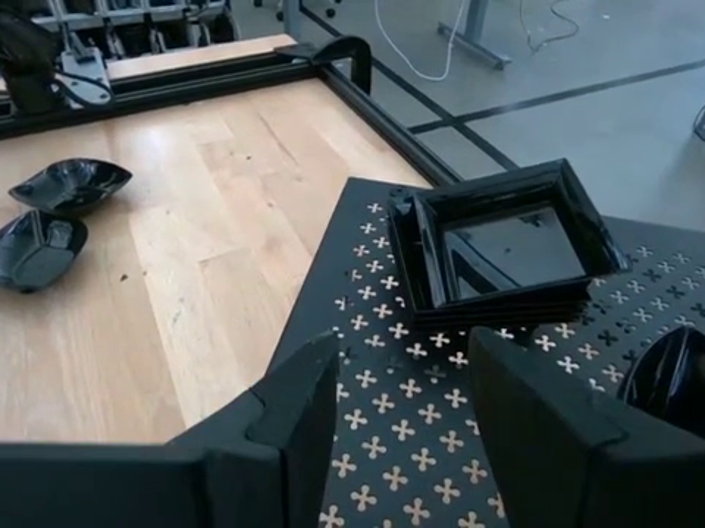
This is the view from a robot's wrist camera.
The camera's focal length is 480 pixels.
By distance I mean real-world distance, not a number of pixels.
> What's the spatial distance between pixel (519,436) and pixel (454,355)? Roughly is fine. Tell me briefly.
10 cm
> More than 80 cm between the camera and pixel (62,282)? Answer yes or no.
No
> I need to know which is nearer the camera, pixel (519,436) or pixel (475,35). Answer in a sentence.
Pretty sure it's pixel (519,436).
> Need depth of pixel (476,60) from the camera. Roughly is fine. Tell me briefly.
Looks like 293 cm.
